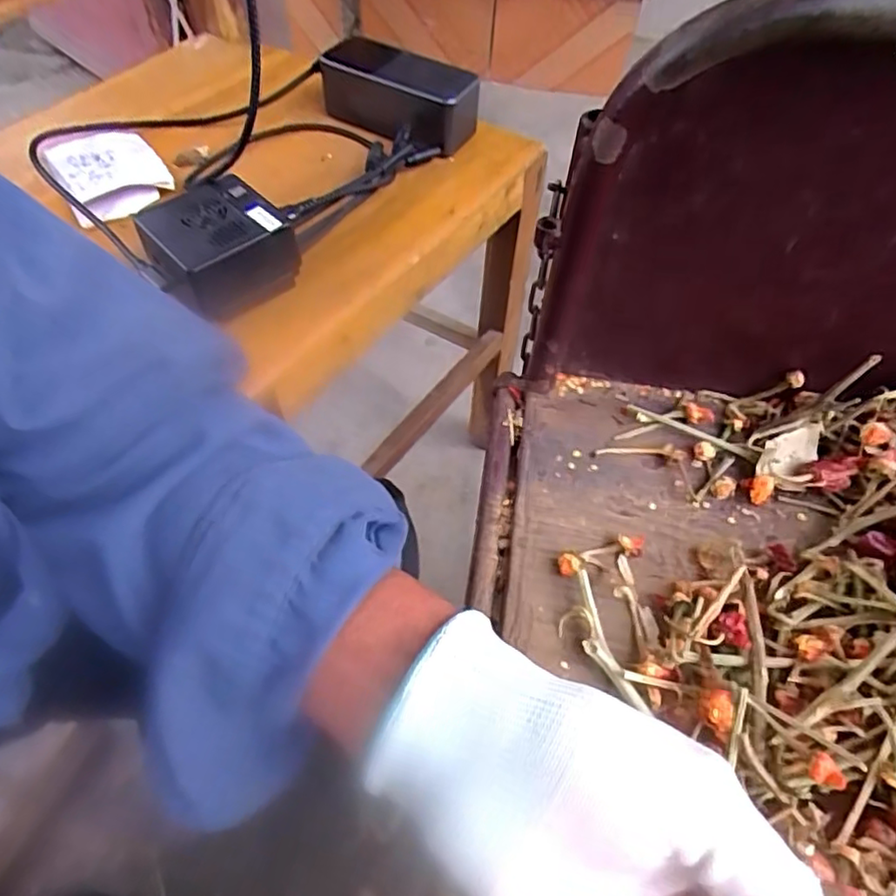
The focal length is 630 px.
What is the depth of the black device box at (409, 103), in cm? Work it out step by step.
Opposite edges: (319, 65), (478, 116)
True size ~ 14.1 cm
Size in pixels = sqrt((478 - 319)**2 + (116 - 65)**2) = 167 px
Distance from the camera = focal length * true size / size in pixels = 630 * 14.1 / 167 = 53.2 cm
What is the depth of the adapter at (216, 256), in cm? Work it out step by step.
Opposite edges: (163, 287), (289, 223)
True size ~ 9.4 cm
Size in pixels = sqrt((289 - 163)**2 + (287 - 223)**2) = 141 px
Distance from the camera = focal length * true size / size in pixels = 630 * 9.4 / 141 = 42.0 cm
